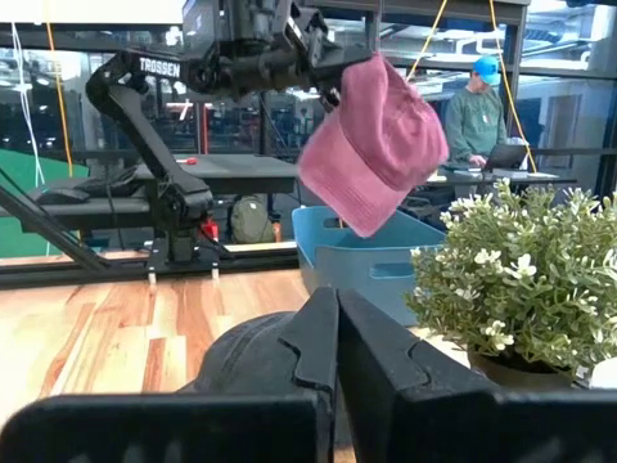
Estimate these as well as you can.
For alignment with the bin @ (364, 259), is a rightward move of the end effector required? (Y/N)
Y
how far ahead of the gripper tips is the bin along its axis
roughly 14.6 in
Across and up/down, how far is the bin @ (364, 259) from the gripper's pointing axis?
right 2.6 in, down 6.1 in
